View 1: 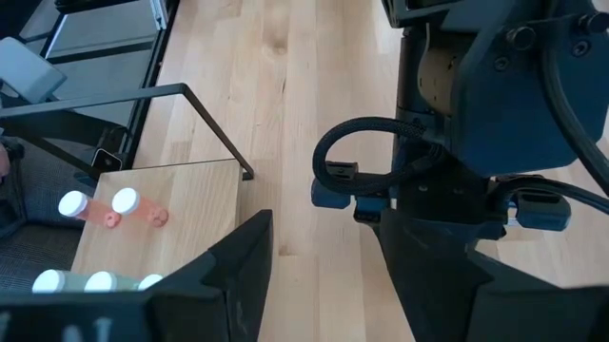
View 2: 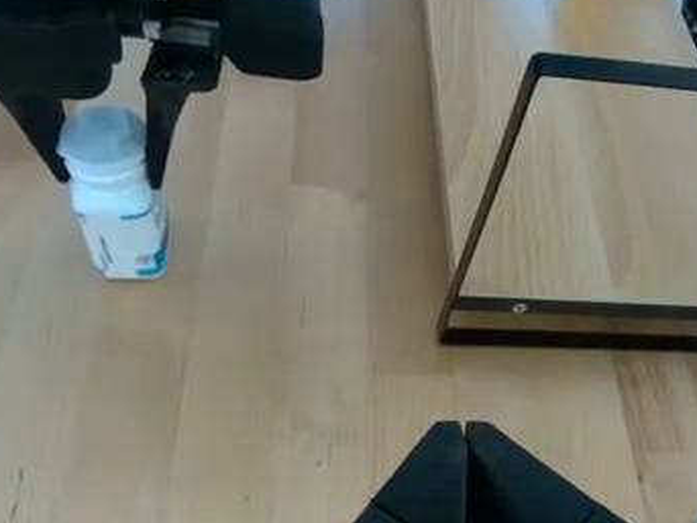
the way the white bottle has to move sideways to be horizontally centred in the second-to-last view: right.
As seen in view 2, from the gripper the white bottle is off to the left.
